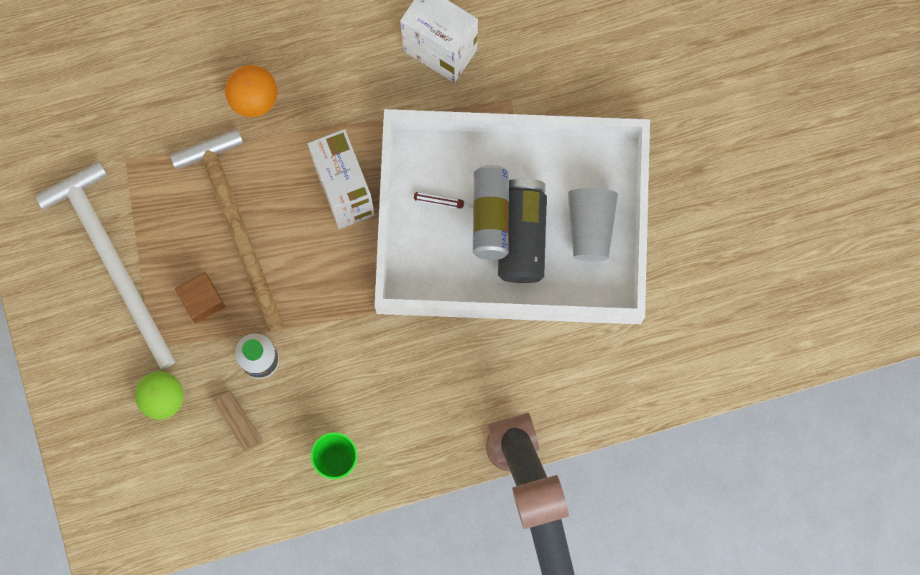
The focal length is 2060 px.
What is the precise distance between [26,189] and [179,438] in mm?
452

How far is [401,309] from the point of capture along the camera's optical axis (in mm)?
3075

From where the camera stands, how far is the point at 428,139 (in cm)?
317.0

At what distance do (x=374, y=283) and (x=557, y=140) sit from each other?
357mm

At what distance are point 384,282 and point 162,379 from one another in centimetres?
35.8

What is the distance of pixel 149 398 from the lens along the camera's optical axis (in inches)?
119.82

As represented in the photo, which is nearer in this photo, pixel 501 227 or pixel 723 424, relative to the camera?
pixel 501 227

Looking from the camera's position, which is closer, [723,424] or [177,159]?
[177,159]

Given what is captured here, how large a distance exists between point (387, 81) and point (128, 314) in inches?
21.02

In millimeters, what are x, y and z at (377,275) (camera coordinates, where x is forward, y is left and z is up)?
(3061, 122, 18)

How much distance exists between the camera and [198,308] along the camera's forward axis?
3076 mm

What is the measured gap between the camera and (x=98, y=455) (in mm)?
3094

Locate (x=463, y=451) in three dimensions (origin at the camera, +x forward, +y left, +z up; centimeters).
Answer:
(309.5, -0.6, -24.5)

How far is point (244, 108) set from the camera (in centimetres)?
312.4

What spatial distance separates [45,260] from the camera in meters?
3.14

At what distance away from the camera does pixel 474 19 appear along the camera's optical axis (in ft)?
9.96
